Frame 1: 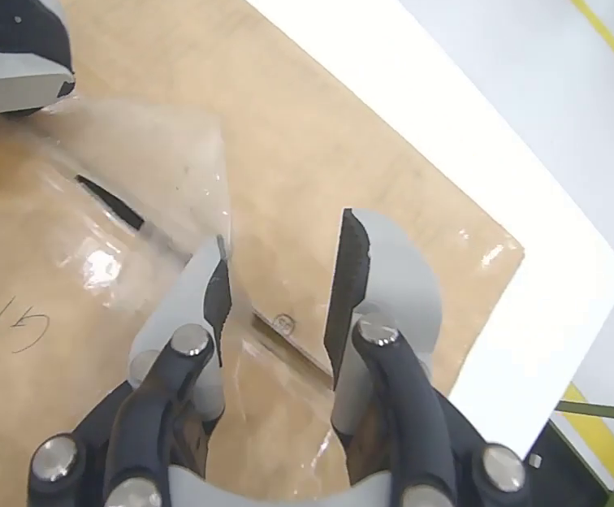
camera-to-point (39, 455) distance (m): 0.066
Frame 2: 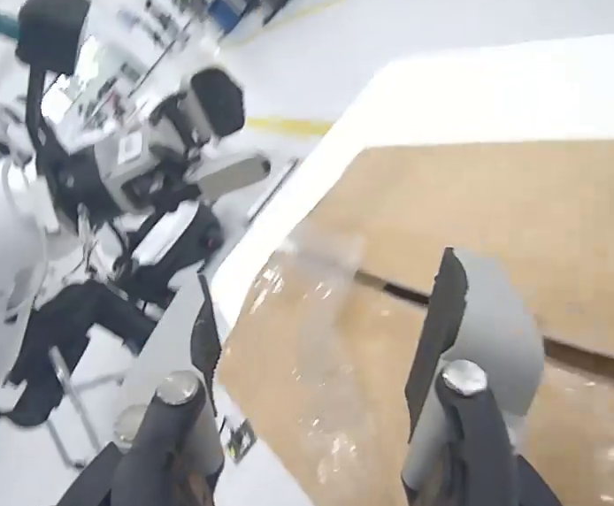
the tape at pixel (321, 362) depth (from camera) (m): 0.267
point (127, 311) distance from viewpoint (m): 2.000
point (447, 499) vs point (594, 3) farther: point (594, 3)
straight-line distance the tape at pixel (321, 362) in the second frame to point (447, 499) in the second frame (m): 0.204
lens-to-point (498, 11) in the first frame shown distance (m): 1.467
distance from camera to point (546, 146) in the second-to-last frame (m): 1.377
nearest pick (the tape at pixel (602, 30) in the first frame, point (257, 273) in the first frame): point (257, 273) in the first frame
